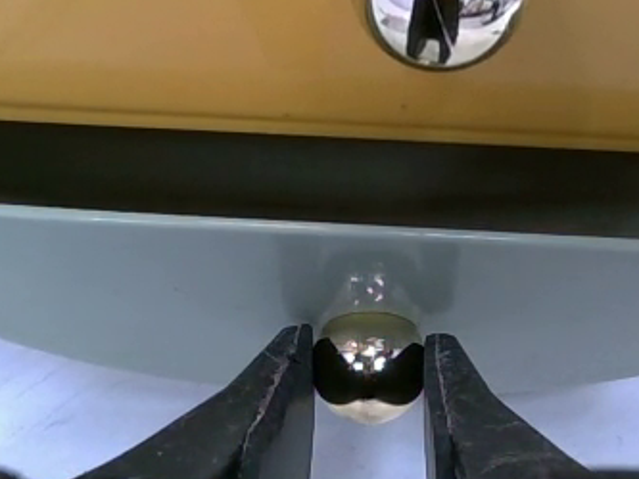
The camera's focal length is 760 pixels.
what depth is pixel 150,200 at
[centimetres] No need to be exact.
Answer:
13 centimetres.
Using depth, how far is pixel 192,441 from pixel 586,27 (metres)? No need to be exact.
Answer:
About 0.08 metres, straight-line.
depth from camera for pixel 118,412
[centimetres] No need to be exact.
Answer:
20 centimetres or so.
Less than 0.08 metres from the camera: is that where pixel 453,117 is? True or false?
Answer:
false
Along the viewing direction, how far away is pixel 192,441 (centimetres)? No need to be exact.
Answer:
About 9 centimetres from the camera.
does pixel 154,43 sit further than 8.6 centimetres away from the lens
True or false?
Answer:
true
